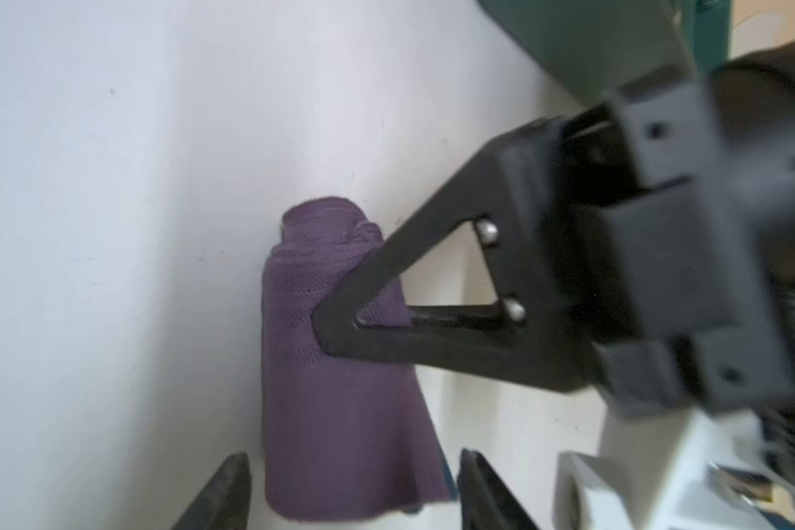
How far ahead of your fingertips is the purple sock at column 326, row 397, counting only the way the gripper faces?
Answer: 1.3in.
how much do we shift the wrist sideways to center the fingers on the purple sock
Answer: 0.3in to the left.
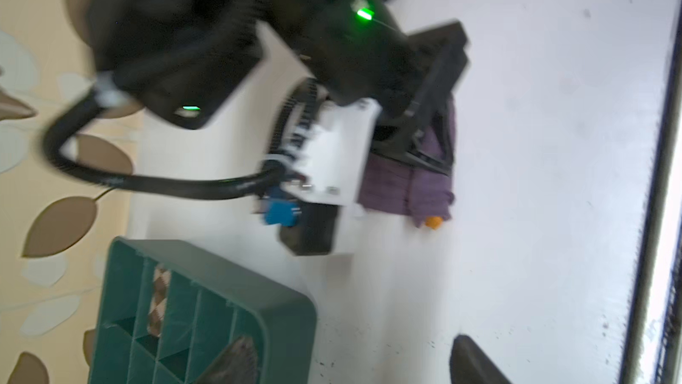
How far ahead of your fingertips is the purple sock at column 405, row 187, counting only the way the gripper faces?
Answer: 6.9in.
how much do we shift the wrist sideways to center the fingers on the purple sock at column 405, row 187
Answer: 2.0in to the right.
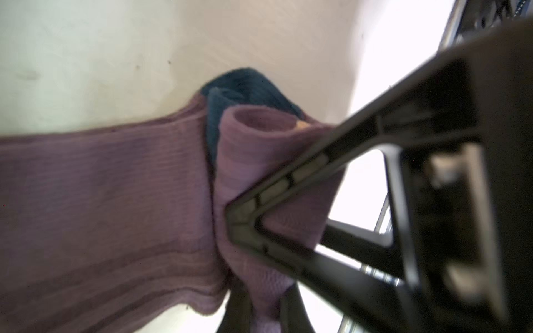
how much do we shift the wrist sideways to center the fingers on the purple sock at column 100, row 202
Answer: 2.3in to the left.
